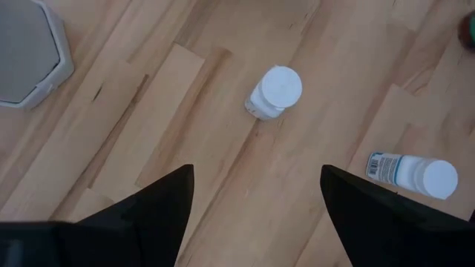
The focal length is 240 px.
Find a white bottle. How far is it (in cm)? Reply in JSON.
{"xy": [424, 175], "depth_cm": 24.3}
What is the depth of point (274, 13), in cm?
30.9
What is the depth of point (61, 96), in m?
0.283
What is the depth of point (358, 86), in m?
0.322
